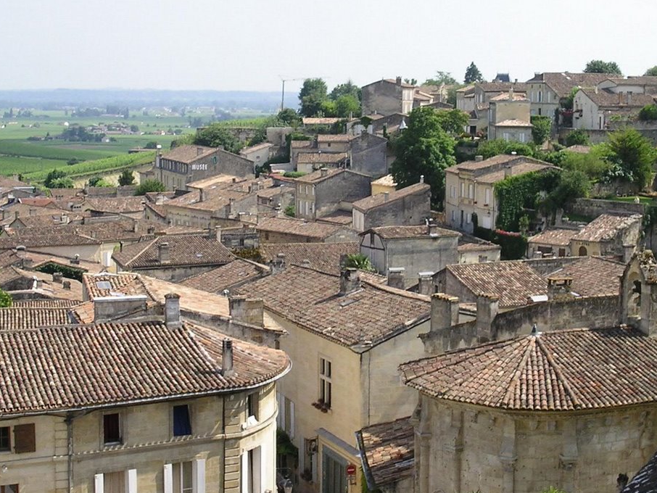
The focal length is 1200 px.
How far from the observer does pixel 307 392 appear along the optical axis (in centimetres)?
3696

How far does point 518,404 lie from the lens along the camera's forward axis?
21111 millimetres

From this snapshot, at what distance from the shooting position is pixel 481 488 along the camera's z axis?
71.4 feet

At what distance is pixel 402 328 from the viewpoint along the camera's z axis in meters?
33.3

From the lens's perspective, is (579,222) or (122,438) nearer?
(122,438)

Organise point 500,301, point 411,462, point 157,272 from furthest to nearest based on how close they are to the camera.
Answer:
point 157,272 > point 500,301 > point 411,462

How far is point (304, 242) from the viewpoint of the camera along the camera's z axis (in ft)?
229

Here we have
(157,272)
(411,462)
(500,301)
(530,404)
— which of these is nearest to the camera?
(530,404)

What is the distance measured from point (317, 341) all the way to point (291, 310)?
119 inches

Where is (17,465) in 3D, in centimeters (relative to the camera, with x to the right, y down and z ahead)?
(-680, 480, 2653)

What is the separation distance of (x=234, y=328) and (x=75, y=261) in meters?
37.3

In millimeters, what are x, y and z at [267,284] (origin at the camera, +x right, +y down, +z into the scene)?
(-2206, 1373, 43434)

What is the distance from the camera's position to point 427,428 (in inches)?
899

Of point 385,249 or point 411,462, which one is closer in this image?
point 411,462

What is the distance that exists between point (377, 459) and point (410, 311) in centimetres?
904

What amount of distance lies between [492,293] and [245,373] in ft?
36.6

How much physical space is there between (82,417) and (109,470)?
4.57 feet

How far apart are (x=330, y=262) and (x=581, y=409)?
3701 cm

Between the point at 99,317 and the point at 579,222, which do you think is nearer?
the point at 99,317

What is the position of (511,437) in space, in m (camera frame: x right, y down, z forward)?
(3.26, 3.40, 21.40)

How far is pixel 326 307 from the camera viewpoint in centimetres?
3790

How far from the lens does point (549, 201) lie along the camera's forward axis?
78050 mm

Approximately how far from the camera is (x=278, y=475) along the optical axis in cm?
3754
